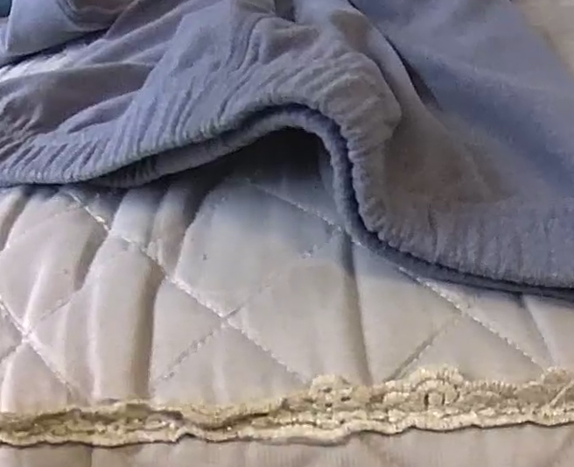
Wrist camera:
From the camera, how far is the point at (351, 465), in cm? 14.9 cm.
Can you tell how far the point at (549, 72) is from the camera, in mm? 260 mm.
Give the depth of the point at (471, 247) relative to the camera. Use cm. 17.1 cm.
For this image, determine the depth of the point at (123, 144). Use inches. 8.3 in.
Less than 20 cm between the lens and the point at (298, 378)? Yes.
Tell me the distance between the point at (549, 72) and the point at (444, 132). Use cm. 8.8 cm.
